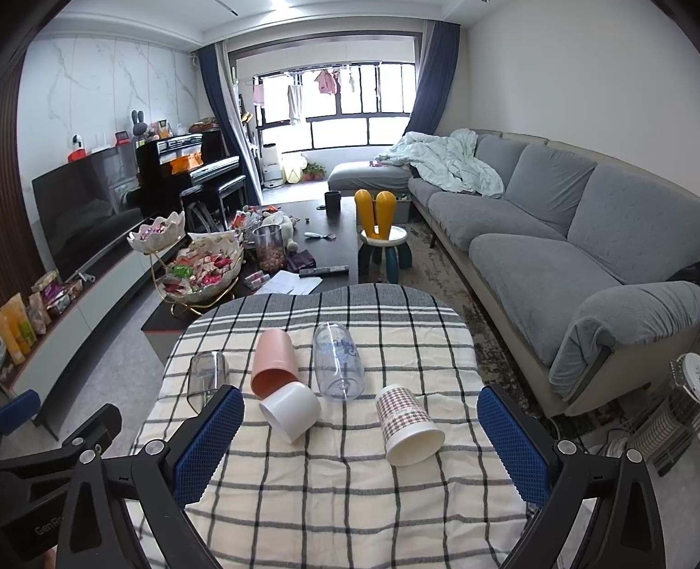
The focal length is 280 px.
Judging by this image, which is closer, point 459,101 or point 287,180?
point 459,101

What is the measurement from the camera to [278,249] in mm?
925

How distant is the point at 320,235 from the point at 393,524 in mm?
1076

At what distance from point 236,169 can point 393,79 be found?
2.848 meters

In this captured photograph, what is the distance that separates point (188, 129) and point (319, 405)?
3520 millimetres

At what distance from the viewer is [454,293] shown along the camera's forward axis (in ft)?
4.835

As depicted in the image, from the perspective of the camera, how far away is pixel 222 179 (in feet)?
8.527

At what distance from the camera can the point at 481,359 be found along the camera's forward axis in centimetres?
106.7

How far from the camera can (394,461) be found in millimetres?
286

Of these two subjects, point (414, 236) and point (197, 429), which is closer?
point (197, 429)

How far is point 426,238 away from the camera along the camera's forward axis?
6.959ft

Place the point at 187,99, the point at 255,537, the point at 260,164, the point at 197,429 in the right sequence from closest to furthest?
the point at 197,429, the point at 255,537, the point at 187,99, the point at 260,164

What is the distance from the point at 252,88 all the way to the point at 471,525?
189.39 inches

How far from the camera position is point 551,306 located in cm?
66.2

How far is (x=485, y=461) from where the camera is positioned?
281 millimetres

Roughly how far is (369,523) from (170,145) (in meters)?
2.882

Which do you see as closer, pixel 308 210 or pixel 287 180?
pixel 308 210

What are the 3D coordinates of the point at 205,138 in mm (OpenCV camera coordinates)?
(-1735, -1785, 2739)

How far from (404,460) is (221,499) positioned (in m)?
0.243

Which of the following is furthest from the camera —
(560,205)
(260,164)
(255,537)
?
(260,164)

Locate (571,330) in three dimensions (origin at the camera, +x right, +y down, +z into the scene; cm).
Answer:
(49.2, 9.1, 48.1)

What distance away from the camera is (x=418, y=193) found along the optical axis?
2.024 meters

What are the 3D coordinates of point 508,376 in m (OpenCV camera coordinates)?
(0.639, 0.359, 0.961)
